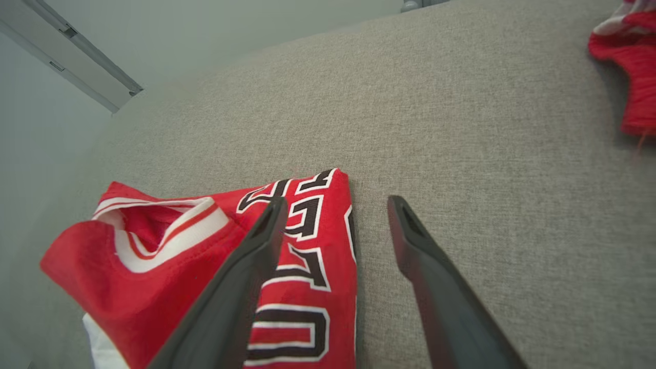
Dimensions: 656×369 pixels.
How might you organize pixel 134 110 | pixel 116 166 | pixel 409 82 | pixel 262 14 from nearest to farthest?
pixel 409 82
pixel 116 166
pixel 134 110
pixel 262 14

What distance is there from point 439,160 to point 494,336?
0.401ft

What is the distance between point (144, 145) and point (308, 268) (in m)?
0.319

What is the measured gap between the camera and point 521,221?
12.9 cm

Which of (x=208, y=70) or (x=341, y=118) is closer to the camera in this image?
(x=341, y=118)

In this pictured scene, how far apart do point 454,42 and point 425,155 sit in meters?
0.122

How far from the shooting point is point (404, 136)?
0.180 metres

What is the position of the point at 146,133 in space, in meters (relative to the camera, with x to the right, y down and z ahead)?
(-0.255, -0.068, 0.347)

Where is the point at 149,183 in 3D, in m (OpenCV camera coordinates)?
(-0.197, 0.001, 0.274)

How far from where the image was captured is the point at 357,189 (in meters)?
0.173

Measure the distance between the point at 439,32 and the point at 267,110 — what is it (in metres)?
0.180

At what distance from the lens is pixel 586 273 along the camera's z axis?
109 millimetres

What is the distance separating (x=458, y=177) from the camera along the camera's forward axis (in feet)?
0.497

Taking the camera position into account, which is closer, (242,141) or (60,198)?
(242,141)

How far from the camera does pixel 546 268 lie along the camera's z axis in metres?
0.116

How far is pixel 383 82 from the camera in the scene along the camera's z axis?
21.7cm

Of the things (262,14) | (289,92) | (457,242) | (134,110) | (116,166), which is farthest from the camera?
(262,14)

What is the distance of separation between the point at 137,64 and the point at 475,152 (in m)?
0.974

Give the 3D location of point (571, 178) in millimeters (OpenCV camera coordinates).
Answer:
(129, -2, 129)

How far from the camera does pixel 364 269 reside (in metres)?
0.147

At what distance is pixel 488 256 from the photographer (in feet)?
0.416

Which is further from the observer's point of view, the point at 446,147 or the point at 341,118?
the point at 341,118

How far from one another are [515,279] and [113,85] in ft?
3.648
